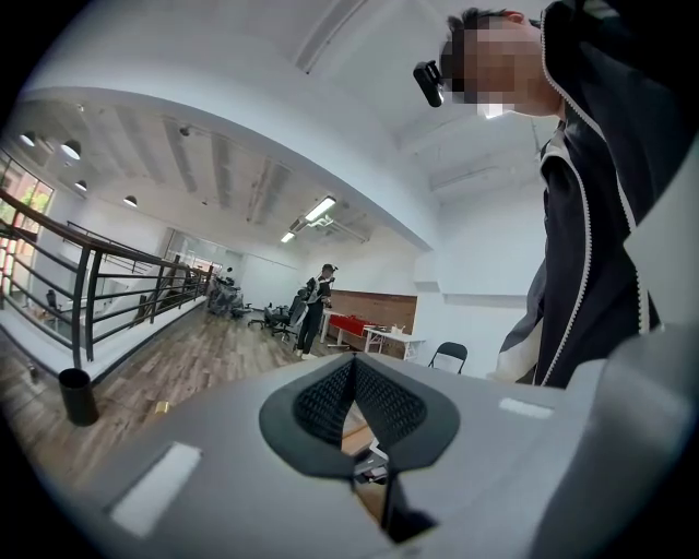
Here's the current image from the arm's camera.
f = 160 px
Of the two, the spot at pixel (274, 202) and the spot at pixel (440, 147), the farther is the spot at pixel (274, 202).
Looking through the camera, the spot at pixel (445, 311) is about 2.22m away.
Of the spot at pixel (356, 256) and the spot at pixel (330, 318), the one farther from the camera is the spot at pixel (356, 256).
